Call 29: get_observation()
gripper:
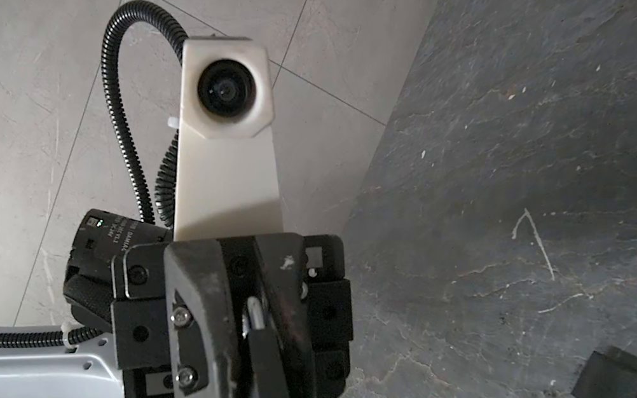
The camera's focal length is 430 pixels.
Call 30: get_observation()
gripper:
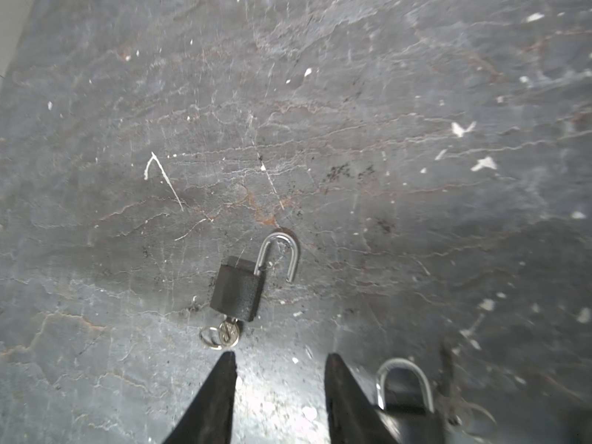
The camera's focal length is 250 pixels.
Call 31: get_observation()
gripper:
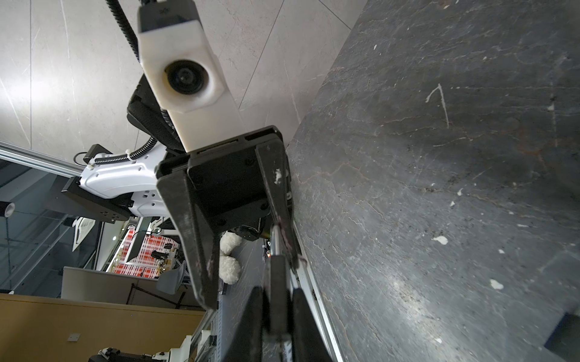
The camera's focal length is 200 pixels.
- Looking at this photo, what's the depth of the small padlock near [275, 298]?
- Looks like 0.080 metres.
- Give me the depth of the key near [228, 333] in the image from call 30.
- That's 0.165 metres.
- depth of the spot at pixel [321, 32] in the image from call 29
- The spot at pixel [321, 32] in the image from call 29 sits about 0.743 metres away.
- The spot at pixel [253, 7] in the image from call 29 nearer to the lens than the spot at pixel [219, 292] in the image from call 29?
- no
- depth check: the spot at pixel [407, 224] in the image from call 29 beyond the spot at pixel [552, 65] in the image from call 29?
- yes
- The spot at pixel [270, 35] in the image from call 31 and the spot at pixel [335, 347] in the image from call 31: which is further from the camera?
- The spot at pixel [270, 35] in the image from call 31 is further away.
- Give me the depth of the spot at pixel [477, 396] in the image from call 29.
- I'd estimate 0.325 metres.
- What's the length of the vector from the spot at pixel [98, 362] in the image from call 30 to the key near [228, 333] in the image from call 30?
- approx 0.129 metres
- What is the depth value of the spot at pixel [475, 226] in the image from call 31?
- The depth is 0.197 metres.
